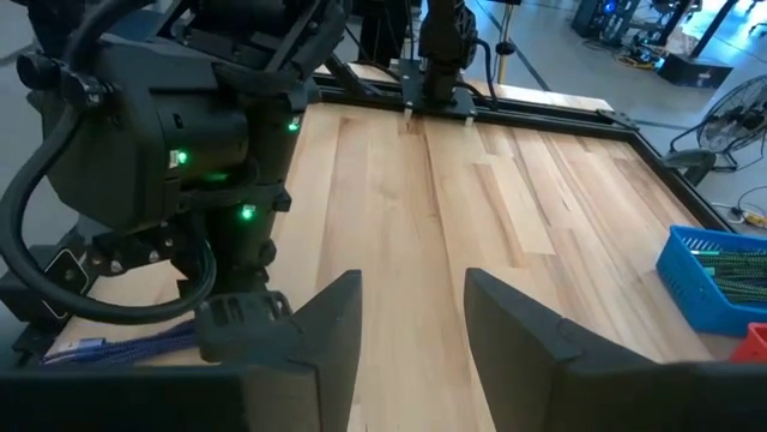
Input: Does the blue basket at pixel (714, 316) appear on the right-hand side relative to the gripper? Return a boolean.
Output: True
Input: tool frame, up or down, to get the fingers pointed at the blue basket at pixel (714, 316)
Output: Down
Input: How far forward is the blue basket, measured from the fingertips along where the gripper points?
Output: 22.5 centimetres
